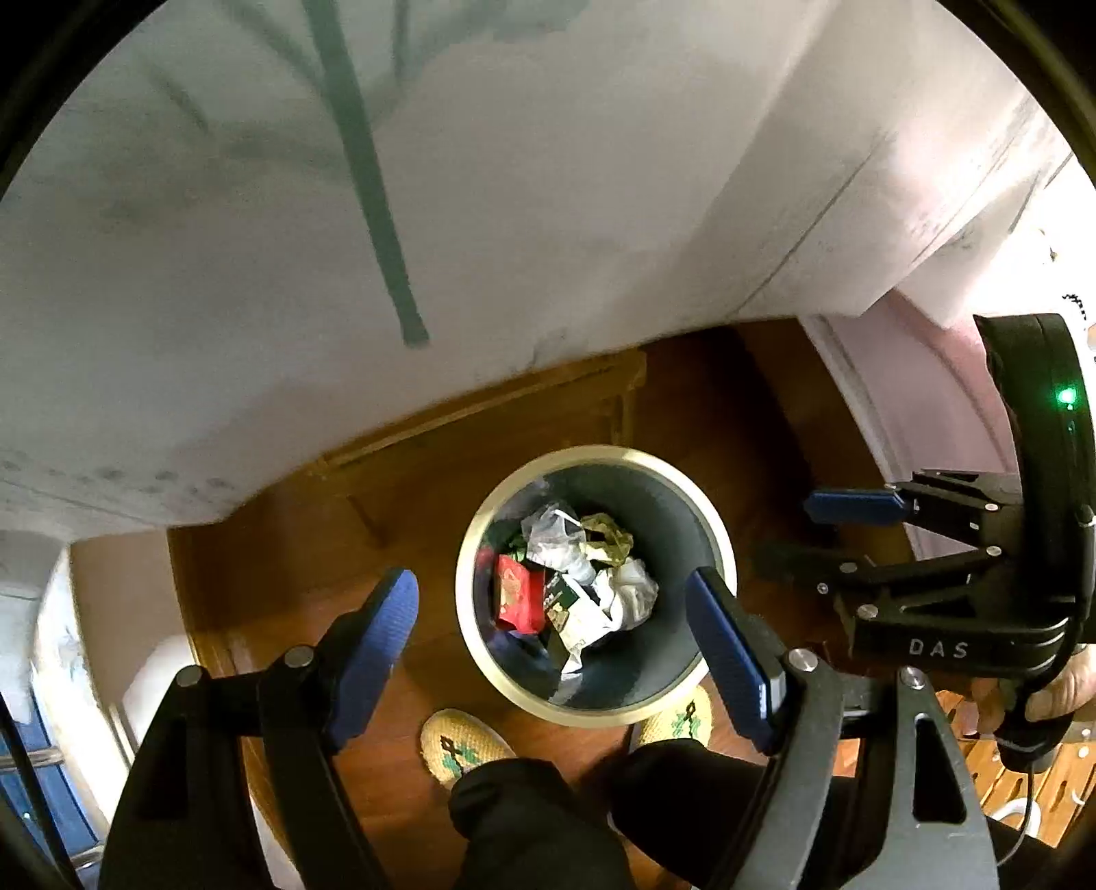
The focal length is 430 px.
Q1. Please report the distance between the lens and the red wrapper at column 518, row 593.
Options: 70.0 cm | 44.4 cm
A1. 44.4 cm

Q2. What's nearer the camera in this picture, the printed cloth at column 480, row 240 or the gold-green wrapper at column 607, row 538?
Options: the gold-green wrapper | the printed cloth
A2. the printed cloth

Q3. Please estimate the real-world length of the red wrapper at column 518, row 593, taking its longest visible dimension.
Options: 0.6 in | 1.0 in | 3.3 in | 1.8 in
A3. 3.3 in

